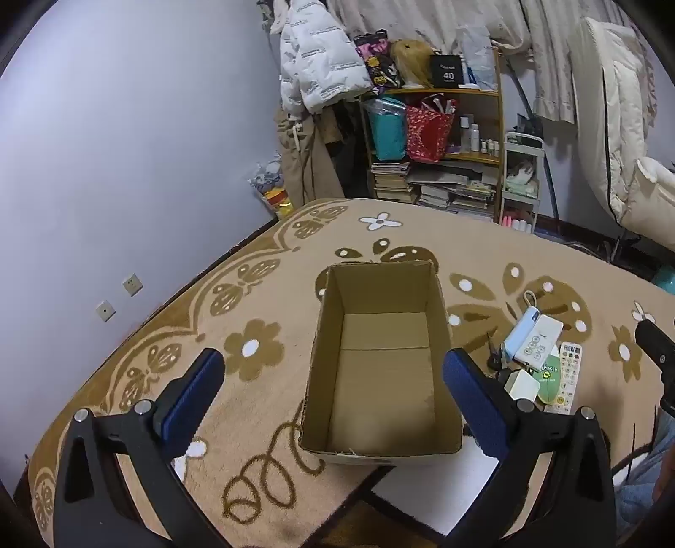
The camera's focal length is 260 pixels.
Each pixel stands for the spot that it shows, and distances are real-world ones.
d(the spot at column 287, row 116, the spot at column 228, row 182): 18.8 inches
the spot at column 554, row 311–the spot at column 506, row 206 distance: 36.9 inches
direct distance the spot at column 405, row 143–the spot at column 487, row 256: 33.0 inches
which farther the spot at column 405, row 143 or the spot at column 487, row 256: The spot at column 405, row 143
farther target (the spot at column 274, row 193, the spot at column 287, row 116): The spot at column 274, row 193
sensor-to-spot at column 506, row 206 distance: 41.1 inches
